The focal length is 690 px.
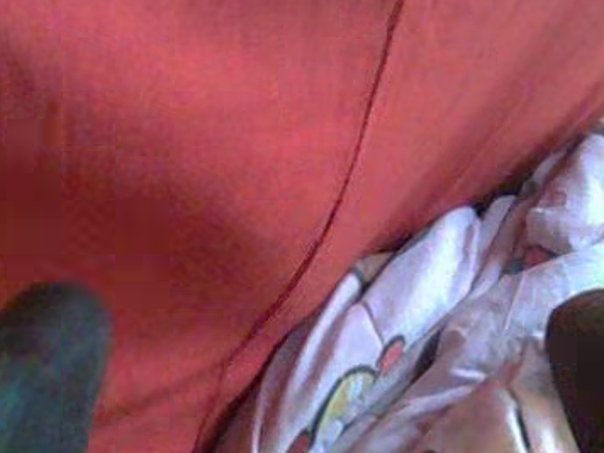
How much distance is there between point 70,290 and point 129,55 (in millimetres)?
38

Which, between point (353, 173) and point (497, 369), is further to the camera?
point (497, 369)

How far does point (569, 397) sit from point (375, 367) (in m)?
0.312

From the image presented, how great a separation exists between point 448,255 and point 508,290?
59mm

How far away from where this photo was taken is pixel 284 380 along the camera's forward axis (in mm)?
385

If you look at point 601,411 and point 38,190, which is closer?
point 601,411

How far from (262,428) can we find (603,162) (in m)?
0.391

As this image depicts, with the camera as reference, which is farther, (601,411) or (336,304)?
(336,304)

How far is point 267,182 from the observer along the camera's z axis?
6.44 inches

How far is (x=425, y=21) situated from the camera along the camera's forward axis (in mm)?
183

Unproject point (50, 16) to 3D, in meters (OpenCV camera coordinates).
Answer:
(-0.034, -0.028, 0.091)

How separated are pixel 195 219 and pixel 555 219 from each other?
0.417 meters

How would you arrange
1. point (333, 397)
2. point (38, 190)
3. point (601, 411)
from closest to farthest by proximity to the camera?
1. point (601, 411)
2. point (38, 190)
3. point (333, 397)

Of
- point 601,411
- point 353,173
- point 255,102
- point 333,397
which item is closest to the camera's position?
point 601,411

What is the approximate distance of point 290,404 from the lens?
0.372 m

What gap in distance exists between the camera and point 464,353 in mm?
414

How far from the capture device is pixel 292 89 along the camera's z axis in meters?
0.148

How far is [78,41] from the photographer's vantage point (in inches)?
3.78

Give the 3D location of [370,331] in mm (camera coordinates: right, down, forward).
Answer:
(42, 65, 417)

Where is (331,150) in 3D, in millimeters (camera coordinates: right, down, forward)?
(7, -20, 181)

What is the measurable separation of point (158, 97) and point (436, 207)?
0.406 m

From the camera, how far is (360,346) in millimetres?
407

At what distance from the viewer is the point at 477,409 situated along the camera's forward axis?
35.9cm
